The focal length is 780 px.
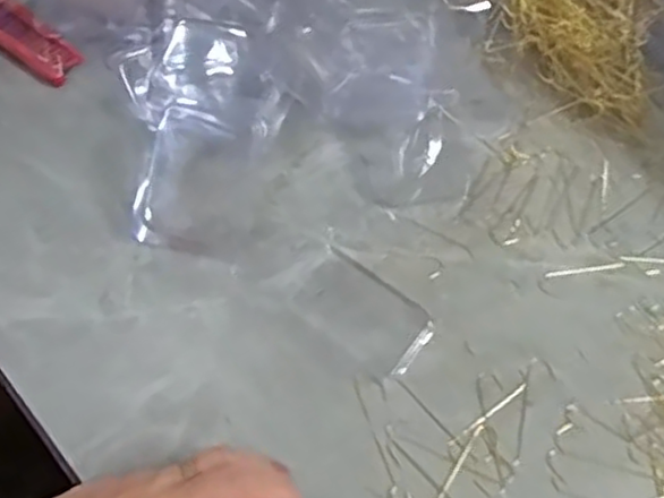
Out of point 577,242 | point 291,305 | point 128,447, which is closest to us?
point 128,447

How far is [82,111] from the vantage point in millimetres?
478

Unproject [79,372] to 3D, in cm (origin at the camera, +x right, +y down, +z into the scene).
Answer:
(-13.3, 6.5, 40.2)

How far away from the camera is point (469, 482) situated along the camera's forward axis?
0.404m

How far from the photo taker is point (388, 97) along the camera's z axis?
505mm

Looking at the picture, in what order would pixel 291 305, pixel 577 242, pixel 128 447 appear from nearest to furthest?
pixel 128 447
pixel 291 305
pixel 577 242

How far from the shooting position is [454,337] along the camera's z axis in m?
0.439

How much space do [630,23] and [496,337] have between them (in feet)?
0.717

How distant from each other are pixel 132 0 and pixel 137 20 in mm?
13

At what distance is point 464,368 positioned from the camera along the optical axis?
1.416ft

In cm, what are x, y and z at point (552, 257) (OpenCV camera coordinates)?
(12.7, 0.4, 47.3)

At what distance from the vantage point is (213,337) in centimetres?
42.2

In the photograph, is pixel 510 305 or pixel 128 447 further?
pixel 510 305

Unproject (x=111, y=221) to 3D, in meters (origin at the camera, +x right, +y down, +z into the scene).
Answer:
(-0.129, -0.016, 0.443)

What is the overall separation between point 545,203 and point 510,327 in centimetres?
8.9

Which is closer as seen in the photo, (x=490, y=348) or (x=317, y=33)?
(x=490, y=348)

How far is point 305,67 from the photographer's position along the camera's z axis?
497 millimetres

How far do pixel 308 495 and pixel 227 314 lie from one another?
103 mm

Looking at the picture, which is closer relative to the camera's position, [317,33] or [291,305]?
[291,305]

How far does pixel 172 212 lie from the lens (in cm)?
45.1

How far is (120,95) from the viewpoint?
483 mm

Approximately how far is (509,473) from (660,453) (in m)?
0.078

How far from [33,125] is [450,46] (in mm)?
278
